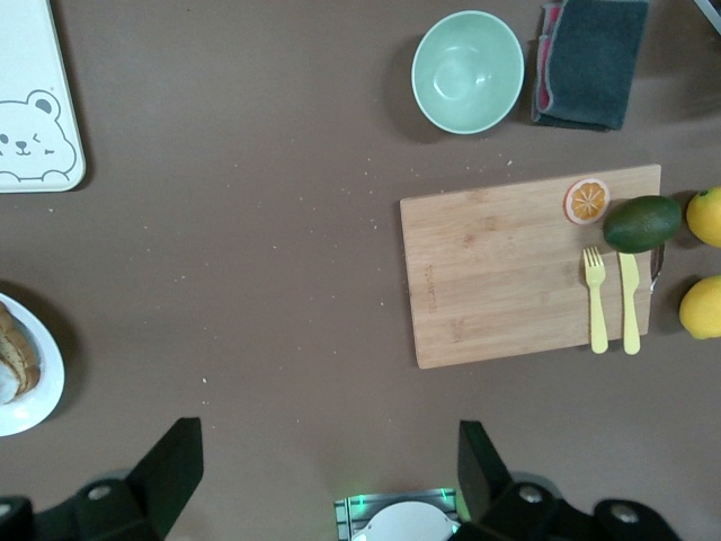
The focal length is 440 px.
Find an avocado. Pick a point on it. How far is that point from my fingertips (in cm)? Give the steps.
Where the fingertips would meet: at (334, 431), depth ≈ 16.4 cm
Avocado: at (642, 222), depth ≈ 49.9 cm
Forward = object depth − fingertip depth = 49.9 − 16.4 = 33.5 cm
Right of the fingertips ≈ 33.3 cm
Down from the fingertips ≈ -11.7 cm
Distance = √(forward² + right² + down²) = √(33.5² + 33.3² + (-11.7)²) = 48.7 cm
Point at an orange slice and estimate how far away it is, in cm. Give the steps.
Position in the image: (587, 200)
Edges: (564, 201), (608, 201)
Span in pixels = 608 − 564 = 44 px
True span ≈ 5.7 cm
Distance = focal length × true span / span in pixels = 440 × 5.7 / 44 = 57.0 cm
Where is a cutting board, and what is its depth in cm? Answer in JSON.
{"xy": [493, 259], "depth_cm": 56.4}
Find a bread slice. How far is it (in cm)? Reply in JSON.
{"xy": [18, 361], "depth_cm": 55.8}
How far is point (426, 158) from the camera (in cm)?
53.4
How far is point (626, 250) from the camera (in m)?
0.525
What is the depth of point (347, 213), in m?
0.550
